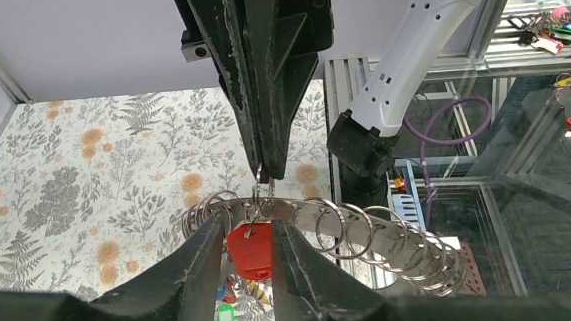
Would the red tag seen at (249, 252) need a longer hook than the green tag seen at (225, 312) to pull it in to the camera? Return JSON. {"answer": "no"}
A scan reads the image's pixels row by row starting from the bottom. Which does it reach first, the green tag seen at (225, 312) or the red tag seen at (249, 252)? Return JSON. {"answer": "the green tag"}
